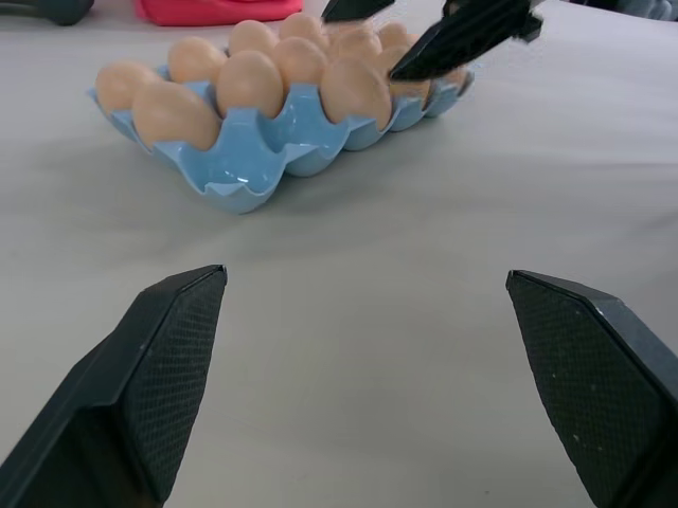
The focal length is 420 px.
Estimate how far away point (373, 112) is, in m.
0.237
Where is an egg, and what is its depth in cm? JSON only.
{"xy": [167, 111], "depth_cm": 20.1}
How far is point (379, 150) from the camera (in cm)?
27.0
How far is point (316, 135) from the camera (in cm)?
23.2
